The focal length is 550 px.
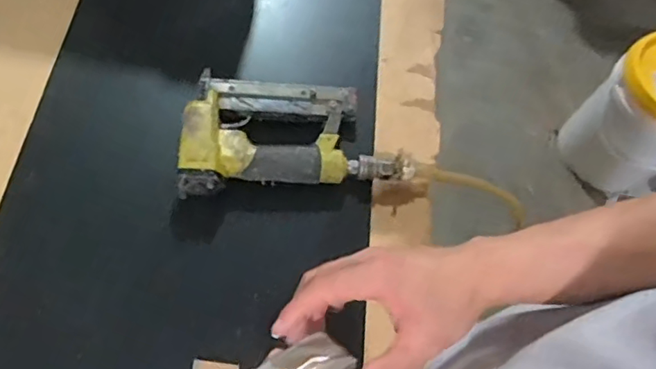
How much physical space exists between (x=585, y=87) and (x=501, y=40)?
31.8 cm

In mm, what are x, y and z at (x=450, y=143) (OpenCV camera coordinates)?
(332, -115, 1546)

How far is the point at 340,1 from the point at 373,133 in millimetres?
197

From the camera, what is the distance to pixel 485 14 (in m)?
1.923

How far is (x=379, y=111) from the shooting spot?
63.2 centimetres

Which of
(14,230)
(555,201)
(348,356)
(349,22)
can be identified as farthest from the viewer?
(555,201)

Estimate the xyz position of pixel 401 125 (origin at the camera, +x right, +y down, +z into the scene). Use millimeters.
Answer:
(81, -68, 628)

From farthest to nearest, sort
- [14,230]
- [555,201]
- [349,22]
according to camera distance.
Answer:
1. [555,201]
2. [349,22]
3. [14,230]

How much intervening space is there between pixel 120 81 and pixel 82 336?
0.915 ft

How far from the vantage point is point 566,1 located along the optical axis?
6.682ft

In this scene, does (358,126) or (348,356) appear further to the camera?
(358,126)

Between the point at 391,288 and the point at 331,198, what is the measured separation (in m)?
0.200

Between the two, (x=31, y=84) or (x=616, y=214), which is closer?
(x=616, y=214)

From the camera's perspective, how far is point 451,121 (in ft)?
5.168

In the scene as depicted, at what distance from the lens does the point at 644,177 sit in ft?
5.187

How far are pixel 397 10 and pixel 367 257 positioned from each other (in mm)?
410

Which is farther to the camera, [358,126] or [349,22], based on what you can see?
[349,22]

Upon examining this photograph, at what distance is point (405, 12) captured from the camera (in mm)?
699

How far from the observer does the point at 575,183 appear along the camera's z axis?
5.305 ft

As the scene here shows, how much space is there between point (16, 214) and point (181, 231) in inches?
6.68

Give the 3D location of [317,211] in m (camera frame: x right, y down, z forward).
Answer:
(-0.012, 0.028, 0.578)

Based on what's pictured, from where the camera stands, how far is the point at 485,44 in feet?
6.249

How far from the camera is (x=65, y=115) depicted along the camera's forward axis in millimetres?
578
